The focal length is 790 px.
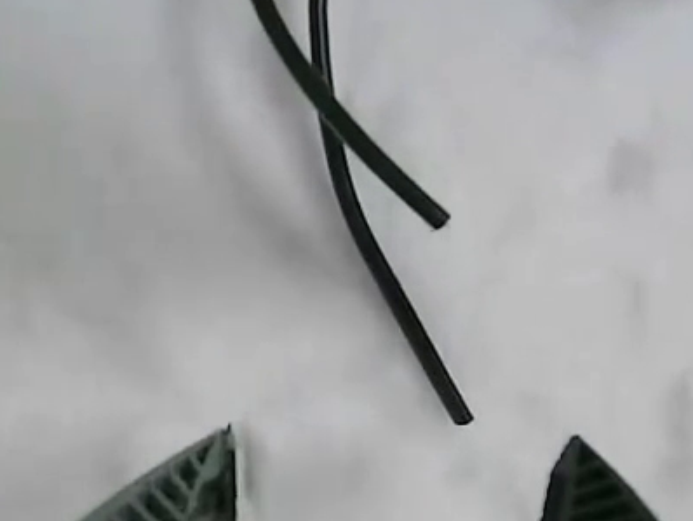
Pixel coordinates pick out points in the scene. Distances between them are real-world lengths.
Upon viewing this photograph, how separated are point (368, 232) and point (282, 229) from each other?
1.6 cm

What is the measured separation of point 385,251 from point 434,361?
23 mm

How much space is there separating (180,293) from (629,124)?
87mm

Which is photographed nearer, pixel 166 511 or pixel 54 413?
pixel 166 511

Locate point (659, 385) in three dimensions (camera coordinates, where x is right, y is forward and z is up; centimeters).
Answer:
(6.2, 16.3, -2.5)

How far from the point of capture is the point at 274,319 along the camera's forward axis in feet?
0.489

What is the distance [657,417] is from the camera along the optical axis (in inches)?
6.52

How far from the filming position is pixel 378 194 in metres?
0.147

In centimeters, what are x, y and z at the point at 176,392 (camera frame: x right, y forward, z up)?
(-3.3, 15.0, -2.6)

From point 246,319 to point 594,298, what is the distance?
0.067 m

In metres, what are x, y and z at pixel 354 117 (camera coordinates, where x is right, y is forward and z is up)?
(0.001, 0.143, 0.025)

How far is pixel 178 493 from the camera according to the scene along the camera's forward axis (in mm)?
105

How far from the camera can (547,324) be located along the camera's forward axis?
0.157 metres

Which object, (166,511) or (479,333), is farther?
(479,333)

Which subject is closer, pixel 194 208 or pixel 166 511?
pixel 166 511

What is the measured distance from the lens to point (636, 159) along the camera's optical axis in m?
0.151

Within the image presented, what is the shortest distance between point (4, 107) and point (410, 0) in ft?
0.236

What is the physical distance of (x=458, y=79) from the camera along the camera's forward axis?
0.472 ft

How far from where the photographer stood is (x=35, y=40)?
132 mm

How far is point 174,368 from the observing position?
149 millimetres

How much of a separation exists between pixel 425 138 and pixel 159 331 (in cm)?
6.1
